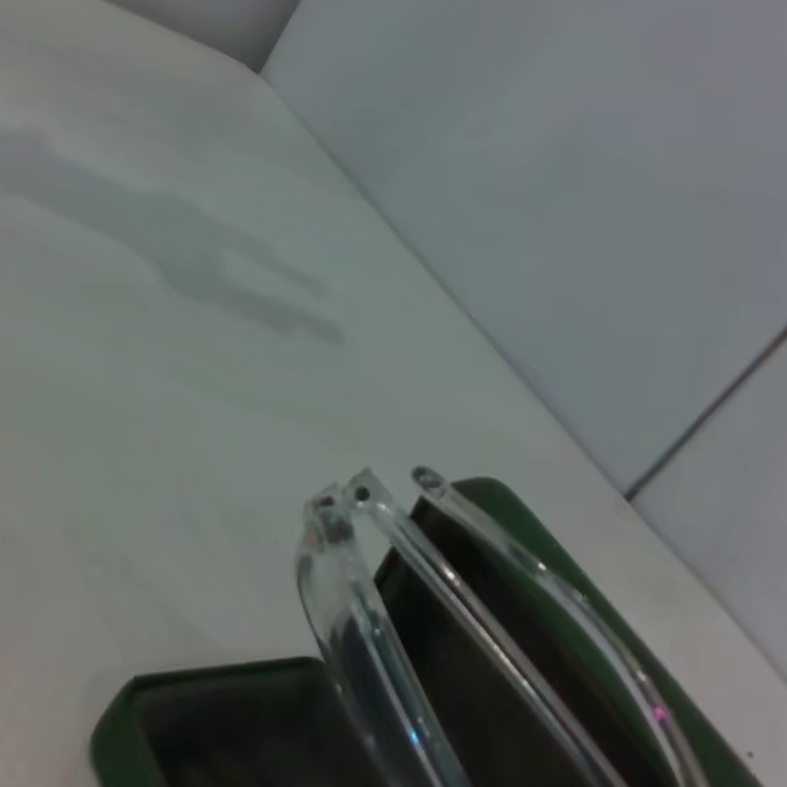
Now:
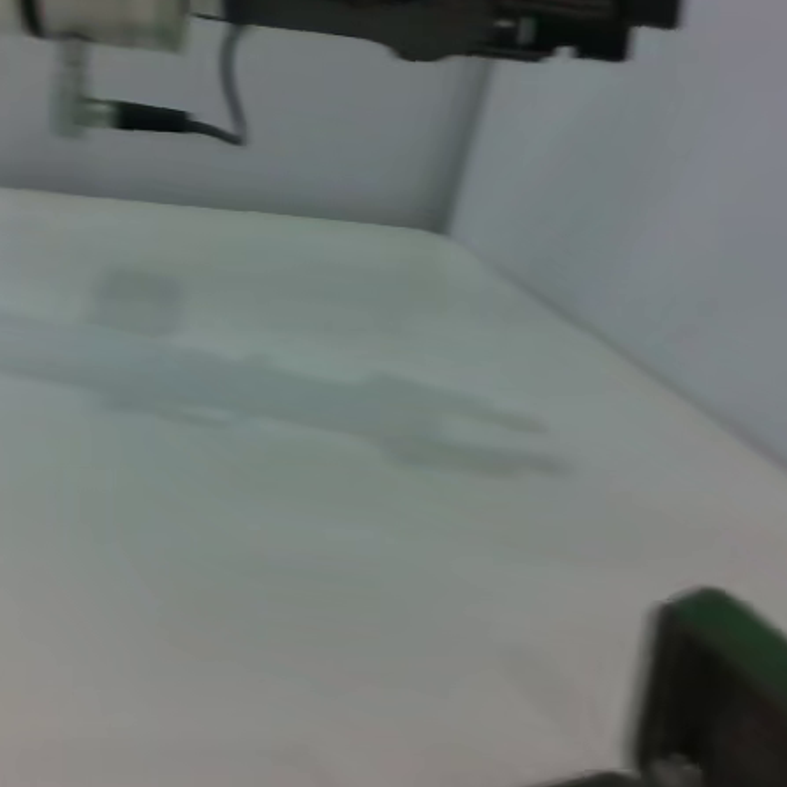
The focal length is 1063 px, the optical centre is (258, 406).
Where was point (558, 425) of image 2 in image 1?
[340, 297]
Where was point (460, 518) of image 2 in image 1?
[226, 366]
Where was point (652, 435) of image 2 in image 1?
[425, 331]
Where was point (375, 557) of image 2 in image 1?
[127, 386]
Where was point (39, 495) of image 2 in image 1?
out of view
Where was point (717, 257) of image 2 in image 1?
[531, 166]
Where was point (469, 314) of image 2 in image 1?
[270, 162]
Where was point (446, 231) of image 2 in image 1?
[261, 71]
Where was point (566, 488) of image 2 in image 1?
[337, 362]
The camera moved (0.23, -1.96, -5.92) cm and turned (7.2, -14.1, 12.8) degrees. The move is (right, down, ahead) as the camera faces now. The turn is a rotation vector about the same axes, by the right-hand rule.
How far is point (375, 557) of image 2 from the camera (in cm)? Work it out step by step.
In image 1: (127, 386)
Lens distortion: small
Without the rotation = (127, 386) rotated by (-7.2, 14.1, -12.8) degrees = (402, 520)
Parallax in y = 520 − 557 = -37 px
Pixels from centre = 520 − 406 = 114 px
Depth = (focal length × move down − pixels from centre × move ahead) / parallax = (1063 × (-1.96) − 114 × (-5.92)) / (-37) = (-2083.48 − (-674.88)) / (-37) = -1408.6 / (-37) = 38.1 cm
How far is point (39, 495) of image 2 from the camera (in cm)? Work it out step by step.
In image 1: out of view, so can't triangulate
Depth by eye ≈ 37.1 cm
